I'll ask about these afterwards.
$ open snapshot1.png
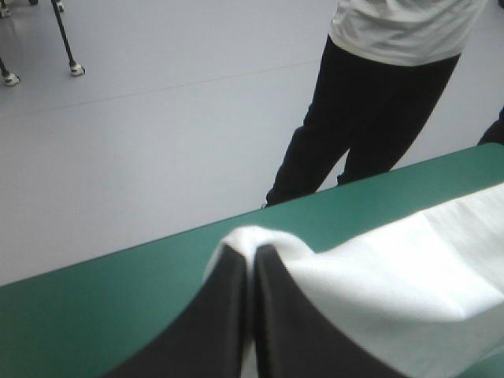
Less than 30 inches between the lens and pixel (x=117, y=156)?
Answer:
No.
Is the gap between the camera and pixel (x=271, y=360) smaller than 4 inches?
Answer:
Yes.
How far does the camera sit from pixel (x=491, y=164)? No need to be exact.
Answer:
About 31 inches.
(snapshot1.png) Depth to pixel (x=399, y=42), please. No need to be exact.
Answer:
About 28 inches.
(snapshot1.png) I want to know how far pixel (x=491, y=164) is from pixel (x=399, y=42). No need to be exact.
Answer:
About 12 inches.
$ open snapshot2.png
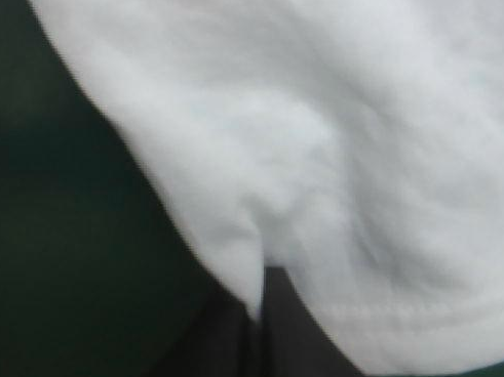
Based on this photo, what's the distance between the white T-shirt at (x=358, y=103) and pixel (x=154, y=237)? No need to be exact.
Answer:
About 2 inches.
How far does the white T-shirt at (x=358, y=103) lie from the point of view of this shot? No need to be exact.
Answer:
About 4 inches.
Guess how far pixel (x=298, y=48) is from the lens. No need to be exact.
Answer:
About 4 inches.
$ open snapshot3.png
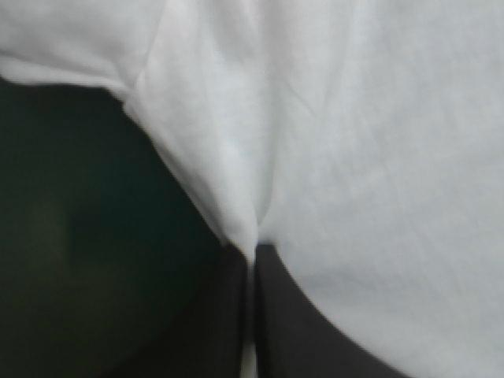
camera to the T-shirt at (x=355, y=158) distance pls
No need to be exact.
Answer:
About 5 inches.
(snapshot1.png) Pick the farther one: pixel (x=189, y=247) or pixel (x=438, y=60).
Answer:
Pixel (x=438, y=60).
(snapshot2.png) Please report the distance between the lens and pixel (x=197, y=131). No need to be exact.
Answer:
About 4 inches.
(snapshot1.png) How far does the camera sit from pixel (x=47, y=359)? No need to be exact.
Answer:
About 20 inches.
